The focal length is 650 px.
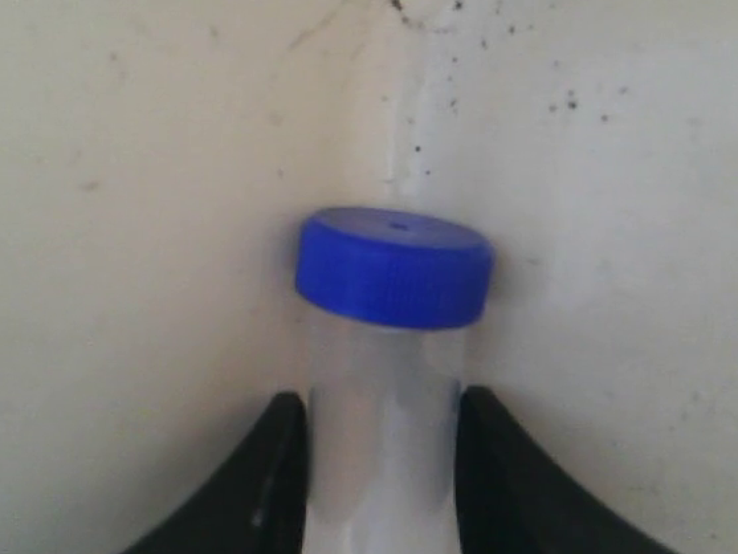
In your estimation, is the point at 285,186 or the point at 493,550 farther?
the point at 285,186

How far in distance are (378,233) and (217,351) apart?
35mm

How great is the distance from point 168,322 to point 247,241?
0.70 inches

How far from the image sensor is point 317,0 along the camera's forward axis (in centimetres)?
10.4

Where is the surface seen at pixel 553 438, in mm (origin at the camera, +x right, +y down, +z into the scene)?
(32, 28, 114)

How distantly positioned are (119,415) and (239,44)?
60 mm

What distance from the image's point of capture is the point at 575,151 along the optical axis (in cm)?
10.5

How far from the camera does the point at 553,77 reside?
4.11 inches

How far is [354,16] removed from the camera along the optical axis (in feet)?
0.35

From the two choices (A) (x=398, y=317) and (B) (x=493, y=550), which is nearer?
(B) (x=493, y=550)

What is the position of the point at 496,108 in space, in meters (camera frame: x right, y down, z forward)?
(0.021, -0.028, 0.108)

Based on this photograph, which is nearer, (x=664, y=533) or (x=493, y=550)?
(x=493, y=550)

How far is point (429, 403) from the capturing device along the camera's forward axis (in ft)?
0.36

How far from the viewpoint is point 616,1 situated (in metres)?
0.10

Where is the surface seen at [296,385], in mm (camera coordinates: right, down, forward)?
(-13, 20, 119)

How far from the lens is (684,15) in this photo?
0.312 ft

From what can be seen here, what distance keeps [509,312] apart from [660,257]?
26 millimetres

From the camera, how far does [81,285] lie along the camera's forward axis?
3.84 inches

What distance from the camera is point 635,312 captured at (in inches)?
4.16

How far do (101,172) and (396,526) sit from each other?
0.243ft

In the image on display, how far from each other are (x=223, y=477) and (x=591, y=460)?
63mm
